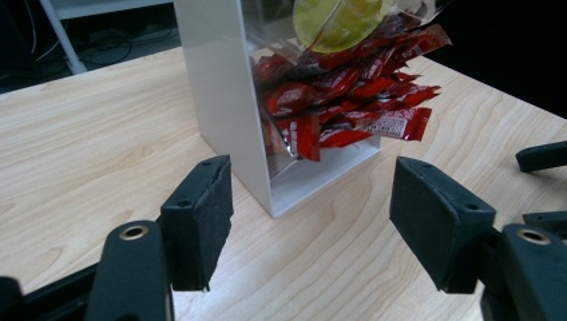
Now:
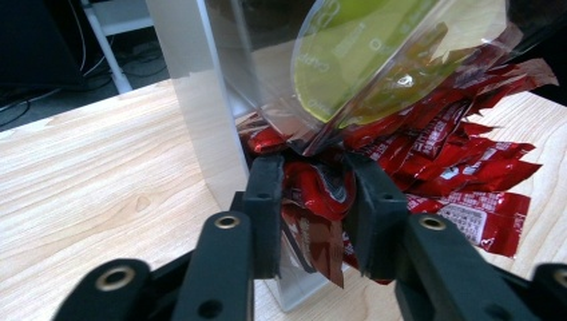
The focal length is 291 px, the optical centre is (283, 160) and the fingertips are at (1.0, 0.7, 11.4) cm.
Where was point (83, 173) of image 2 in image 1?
[88, 128]
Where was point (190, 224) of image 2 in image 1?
[191, 164]
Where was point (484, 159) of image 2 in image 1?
[409, 93]
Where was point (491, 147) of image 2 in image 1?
[413, 86]
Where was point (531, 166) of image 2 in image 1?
[434, 95]
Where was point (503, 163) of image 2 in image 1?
[419, 94]
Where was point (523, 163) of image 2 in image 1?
[431, 94]
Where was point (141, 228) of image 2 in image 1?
[149, 167]
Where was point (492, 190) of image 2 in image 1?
[411, 107]
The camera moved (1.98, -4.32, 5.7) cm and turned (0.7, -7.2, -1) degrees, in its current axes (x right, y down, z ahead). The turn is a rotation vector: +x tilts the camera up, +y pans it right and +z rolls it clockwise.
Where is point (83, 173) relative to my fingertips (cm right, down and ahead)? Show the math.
Match in image 1: (88, 128)
Lens distortion: small
With the camera's turn undone = (88, 128) rotated by (-0.7, 7.2, 1) degrees = (138, 131)
Disparity in x = 138 - 83 = 55 px
Pixels from centre = 138 - 283 = -145 px
Depth = (focal length · move right - pixels from centre · move ahead) / disparity = (291 · 1.98 - (-145) · 5.7) / 55 = (576.18 - (-826.5)) / 55 = 1402.68 / 55 = 25.5 cm
Right of the camera ≈ -17.7 cm
Down from the camera ≈ 1.1 cm
Offset = (right, down, depth) - fingertips = (-17.7, 1.1, 25.5) - (1.0, 0.7, 11.4) = (-18.7, 0.4, 14.1) cm
Between the fingers? no
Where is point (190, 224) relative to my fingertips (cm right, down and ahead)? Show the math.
Match in image 1: (191, 164)
Lens distortion: small
With the camera's turn undone = (191, 164) rotated by (-0.7, 7.2, 1) degrees = (230, 166)
Disparity in y = 166 - 224 = -58 px
Pixels from centre = 166 - 160 = 6 px
Depth = (focal length · move down - pixels from centre · move ahead) / disparity = (291 · (-4.32) - 6 · 5.7) / (-58) = (-1257.12 - 34.2) / (-58) = -1291.32 / (-58) = 22.3 cm
Right of the camera = (x - centre x) · depth / focal length = (190 - 283) · 22.3 / 291 = -7.1 cm
Down from the camera = (y - centre y) · depth / focal length = (224 - 160) · 22.3 / 291 = 4.9 cm
Offset = (right, down, depth) - fingertips = (-7.1, 4.9, 22.3) - (1.0, 0.7, 11.4) = (-8.1, 4.2, 10.9) cm
Between the fingers? no
